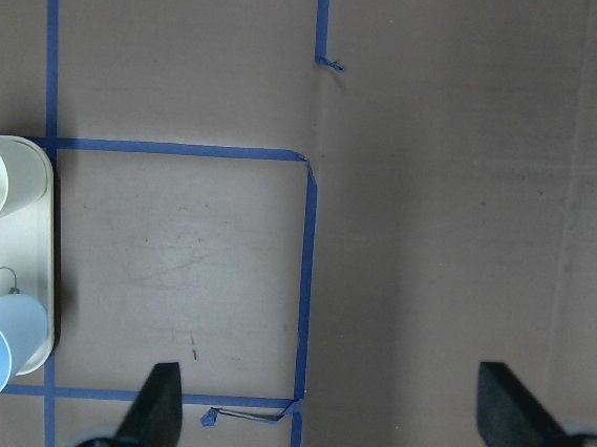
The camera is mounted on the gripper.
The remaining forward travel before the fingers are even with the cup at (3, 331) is 8.3 in.
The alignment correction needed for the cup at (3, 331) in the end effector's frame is 9.6 in to the left and 2.8 in down.
